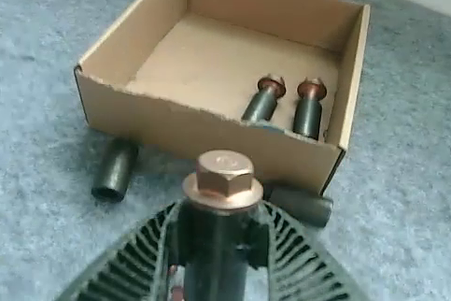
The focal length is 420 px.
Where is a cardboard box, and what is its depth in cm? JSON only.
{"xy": [168, 79], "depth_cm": 30.4}
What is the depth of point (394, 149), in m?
0.288
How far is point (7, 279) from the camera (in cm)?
20.0
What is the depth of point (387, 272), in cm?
22.6
